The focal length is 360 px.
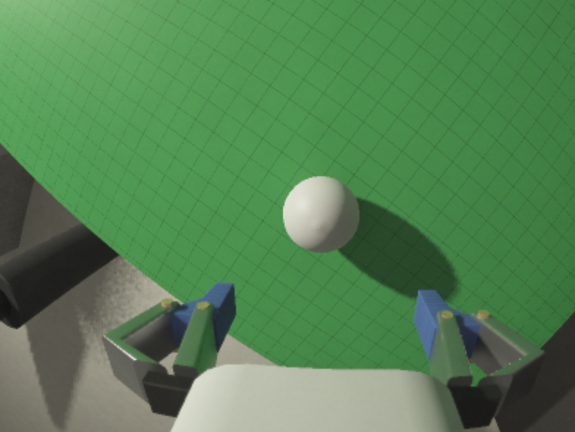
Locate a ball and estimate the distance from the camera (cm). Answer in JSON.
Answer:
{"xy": [321, 215], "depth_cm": 23.6}

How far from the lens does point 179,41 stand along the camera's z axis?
27.3cm

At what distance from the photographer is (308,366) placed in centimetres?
34.0

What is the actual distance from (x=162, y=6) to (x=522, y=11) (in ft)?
1.014

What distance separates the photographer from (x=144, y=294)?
1507 millimetres

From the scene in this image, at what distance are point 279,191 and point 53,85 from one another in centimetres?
26.6

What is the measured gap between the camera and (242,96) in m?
0.278

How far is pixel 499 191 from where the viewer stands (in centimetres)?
26.3

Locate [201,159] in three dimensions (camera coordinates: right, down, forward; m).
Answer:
(-0.074, -0.048, 0.298)

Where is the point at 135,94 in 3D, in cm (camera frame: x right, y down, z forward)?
(-13.9, -10.8, 29.2)

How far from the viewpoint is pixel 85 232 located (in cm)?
54.9

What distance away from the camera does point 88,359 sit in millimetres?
1723

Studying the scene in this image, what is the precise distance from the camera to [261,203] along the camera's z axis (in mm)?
300

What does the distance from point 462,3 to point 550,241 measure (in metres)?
0.224
